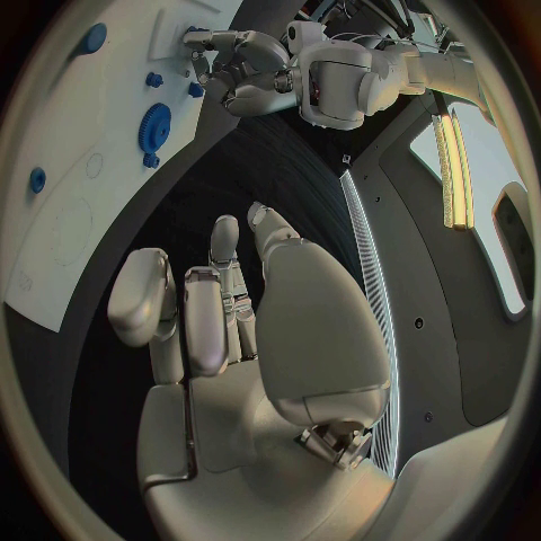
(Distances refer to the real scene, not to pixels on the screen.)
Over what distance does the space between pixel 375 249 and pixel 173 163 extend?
4.654 feet

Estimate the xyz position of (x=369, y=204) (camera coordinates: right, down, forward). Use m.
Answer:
(1.088, -0.557, 1.333)

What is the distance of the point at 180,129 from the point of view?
0.673 feet

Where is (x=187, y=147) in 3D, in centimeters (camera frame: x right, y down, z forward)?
(-18.5, -23.2, 28.3)

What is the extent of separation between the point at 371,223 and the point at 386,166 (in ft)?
2.422

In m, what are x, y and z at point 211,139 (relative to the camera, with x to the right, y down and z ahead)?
(-0.169, -0.323, 0.382)

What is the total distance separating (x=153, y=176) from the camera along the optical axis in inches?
8.51

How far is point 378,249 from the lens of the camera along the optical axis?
108.1cm

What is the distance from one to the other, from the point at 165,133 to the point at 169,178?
0.457 feet

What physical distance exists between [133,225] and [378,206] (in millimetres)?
1757

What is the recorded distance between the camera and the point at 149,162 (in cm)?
16.1

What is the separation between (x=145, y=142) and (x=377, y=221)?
1.619 metres

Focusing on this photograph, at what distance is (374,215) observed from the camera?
122.5 centimetres

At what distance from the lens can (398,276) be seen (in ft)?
2.858

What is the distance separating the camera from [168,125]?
0.489ft

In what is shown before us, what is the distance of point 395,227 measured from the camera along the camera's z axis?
1.010 metres

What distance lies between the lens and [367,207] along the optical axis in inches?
52.23

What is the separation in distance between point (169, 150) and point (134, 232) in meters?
0.137
